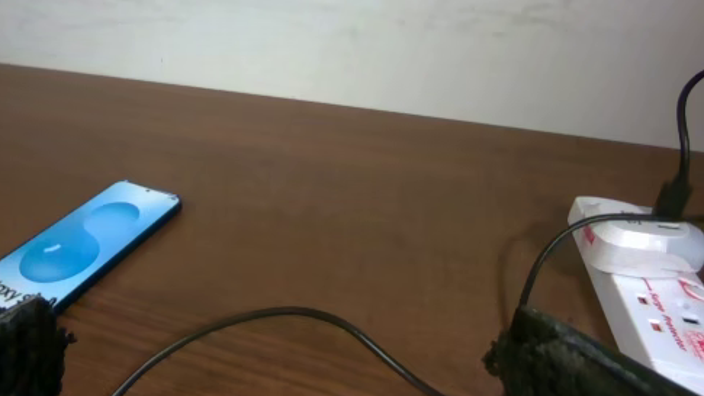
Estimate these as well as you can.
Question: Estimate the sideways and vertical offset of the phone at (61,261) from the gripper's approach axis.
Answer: 16.4 centimetres left / 14.4 centimetres down

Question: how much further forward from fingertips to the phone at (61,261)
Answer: 20.5 centimetres

